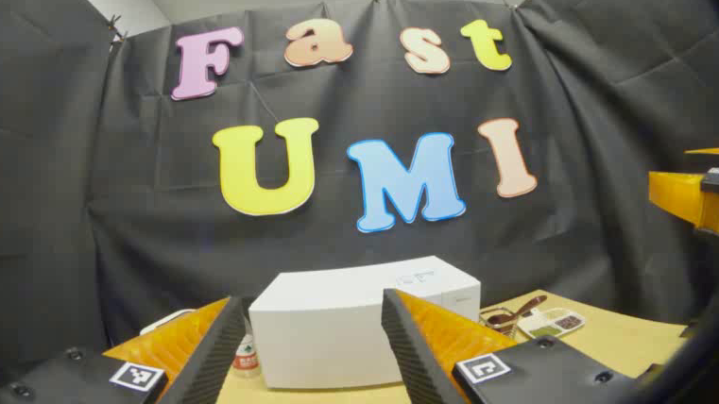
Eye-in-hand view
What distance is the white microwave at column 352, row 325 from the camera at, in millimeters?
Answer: The depth is 521 mm.
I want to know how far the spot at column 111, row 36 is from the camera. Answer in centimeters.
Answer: About 83 cm from the camera.
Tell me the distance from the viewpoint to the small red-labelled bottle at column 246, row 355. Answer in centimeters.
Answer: 59 cm from the camera.
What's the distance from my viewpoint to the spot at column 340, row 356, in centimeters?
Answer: The camera is 52 cm from the spot at column 340, row 356.
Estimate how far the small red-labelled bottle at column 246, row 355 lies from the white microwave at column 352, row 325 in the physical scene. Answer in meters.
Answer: approx 0.30 m
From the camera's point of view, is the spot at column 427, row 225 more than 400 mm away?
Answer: yes
